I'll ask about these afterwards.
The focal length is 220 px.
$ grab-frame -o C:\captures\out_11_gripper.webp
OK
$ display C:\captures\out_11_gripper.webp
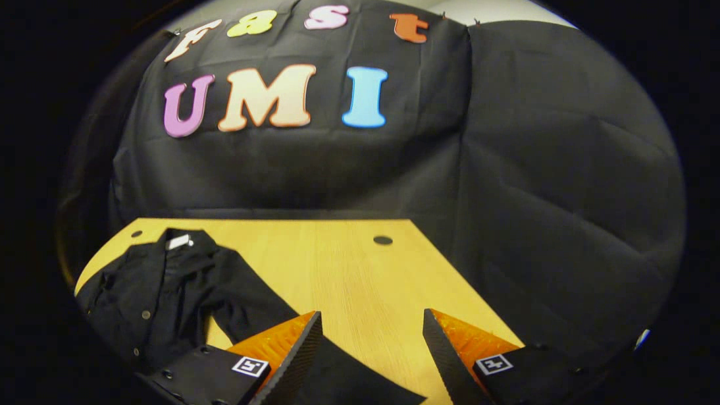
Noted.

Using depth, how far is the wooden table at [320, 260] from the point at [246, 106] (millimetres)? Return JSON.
{"estimate_mm": 722}
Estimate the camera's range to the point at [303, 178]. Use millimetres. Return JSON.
{"estimate_mm": 821}
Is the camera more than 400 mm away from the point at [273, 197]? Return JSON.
{"estimate": true}
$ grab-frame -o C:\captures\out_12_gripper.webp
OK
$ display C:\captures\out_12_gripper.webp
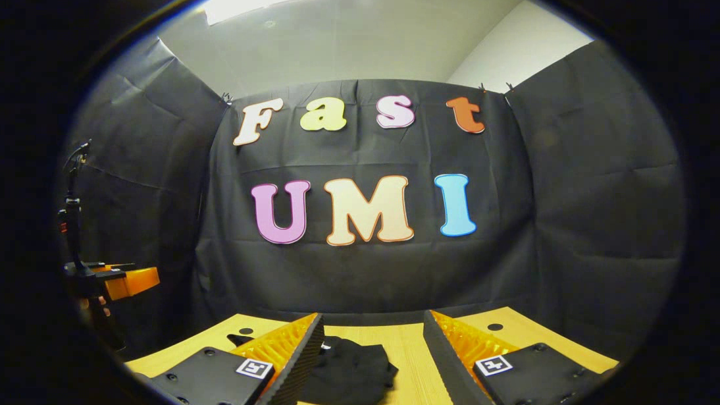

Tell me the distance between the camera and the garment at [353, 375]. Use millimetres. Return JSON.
{"estimate_mm": 332}
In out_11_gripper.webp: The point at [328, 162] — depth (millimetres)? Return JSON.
{"estimate_mm": 819}
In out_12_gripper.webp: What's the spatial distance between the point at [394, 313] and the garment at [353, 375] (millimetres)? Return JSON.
{"estimate_mm": 499}
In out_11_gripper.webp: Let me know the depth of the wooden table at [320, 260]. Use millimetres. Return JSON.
{"estimate_mm": 448}
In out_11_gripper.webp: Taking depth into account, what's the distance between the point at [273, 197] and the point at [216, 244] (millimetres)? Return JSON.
{"estimate_mm": 371}
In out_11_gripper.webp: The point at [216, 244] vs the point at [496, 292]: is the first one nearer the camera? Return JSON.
{"estimate": true}
